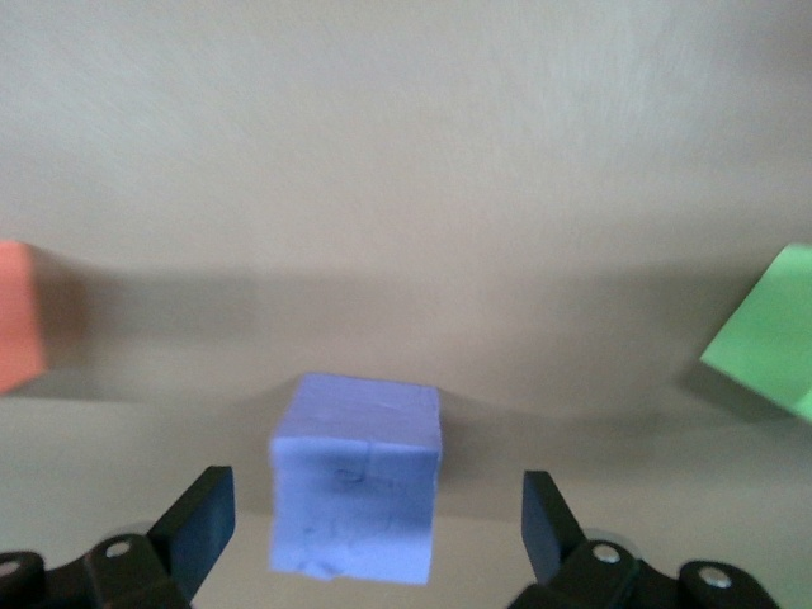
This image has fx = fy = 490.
Input: How far would my fingertips travel in a straight line to get to the orange block at column 20, row 336, in meters? A rough figure will do. Just the number.
Output: 0.18
Input: Where does the green block at column 763, row 348 sit laterally compared with the fingertips, in meters? A rough figure will do. Just the number. Use signs: + is right.
Output: +0.15
Input: Quick sanity check: is the purple block at column 357, row 447 closer than 0.04 m to the end effector tips? Write 1 for yes and 0 for no.
Output: 1
Input: find the forward offset of the green block at column 763, row 348 from the fingertips along the gripper's axis
I need it in meters. A rough figure will do. Just the number.
Output: 0.04
